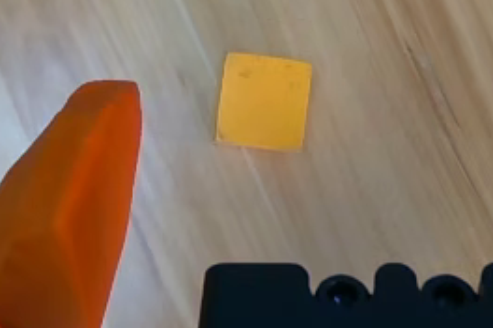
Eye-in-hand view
How wide does the yellow block measure? Maybe 3.8 centimeters.
